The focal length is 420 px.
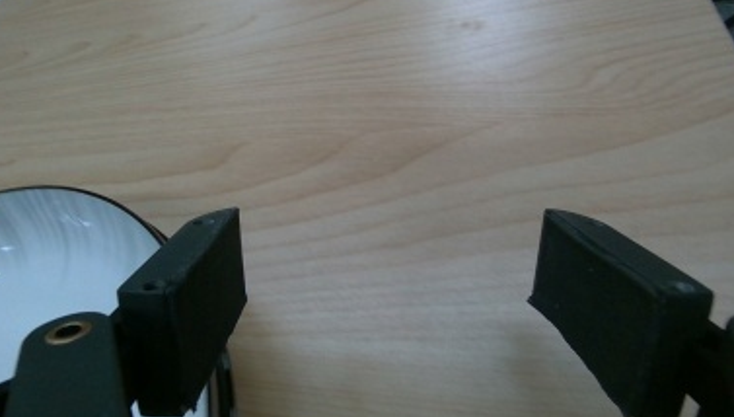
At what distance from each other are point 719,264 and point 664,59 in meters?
0.09

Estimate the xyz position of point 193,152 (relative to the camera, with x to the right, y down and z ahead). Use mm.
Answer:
(-81, -26, 196)

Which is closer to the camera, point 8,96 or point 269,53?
point 269,53

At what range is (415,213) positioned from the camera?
6.15 inches

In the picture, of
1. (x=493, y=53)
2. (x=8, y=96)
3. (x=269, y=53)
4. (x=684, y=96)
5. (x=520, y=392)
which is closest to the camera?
(x=520, y=392)

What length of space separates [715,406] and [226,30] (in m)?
0.26

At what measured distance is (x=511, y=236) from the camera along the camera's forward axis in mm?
144

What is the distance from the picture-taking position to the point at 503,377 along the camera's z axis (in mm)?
123

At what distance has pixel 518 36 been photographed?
192 mm

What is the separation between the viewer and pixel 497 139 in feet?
0.54

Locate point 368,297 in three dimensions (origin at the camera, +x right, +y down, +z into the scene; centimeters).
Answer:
(0.1, 3.0, 14.3)

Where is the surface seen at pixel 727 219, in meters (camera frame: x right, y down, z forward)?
(0.111, 0.003, 0.133)

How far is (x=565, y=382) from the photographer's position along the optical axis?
4.71 inches

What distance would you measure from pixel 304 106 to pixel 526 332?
0.437ft

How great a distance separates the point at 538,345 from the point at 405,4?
176 millimetres

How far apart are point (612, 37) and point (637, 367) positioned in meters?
0.16

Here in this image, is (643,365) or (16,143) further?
(16,143)

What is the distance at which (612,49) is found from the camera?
0.579 ft

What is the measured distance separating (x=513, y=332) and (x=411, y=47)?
13.7cm

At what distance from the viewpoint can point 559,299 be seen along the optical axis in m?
0.09

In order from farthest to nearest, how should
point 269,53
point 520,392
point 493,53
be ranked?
point 269,53, point 493,53, point 520,392

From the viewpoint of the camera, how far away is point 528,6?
7.88 inches

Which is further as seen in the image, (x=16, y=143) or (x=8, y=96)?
(x=8, y=96)
